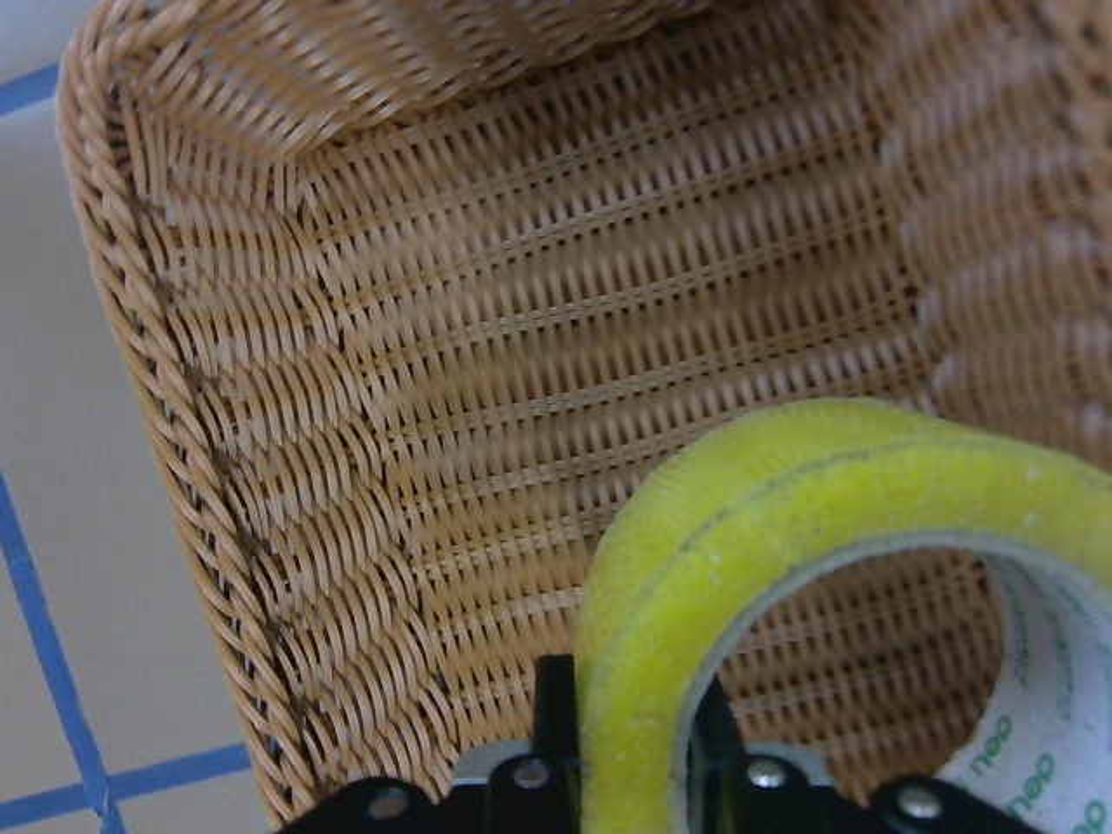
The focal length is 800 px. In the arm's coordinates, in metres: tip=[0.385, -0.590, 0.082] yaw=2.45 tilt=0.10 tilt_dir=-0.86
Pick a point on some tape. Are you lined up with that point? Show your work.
Tape: at (801, 490)
Spot straight below the gripper: (623, 708)
Error right in the image ≈ 0.027 m
Error up in the image ≈ 0.050 m
Image right, in the arm's axes = (cos(yaw), sin(yaw)) = (cos(2.45), sin(2.45)) = (-0.770, 0.638)
Image up, in the arm's axes = (-sin(yaw), cos(yaw)) = (-0.638, -0.770)
Move = error right × image right + error up × image up = 0.027 × (-0.770, 0.638) + 0.050 × (-0.638, -0.770) = (-0.053, -0.021) m
Target = tip + move = (0.385, -0.590) + (-0.053, -0.021) = (0.332, -0.611) m
Distance to move = √((-0.053)² + (-0.021)²) = 0.057 m
Lined up (within 0.02 m)? 0.057 ≥ 0.02, so no
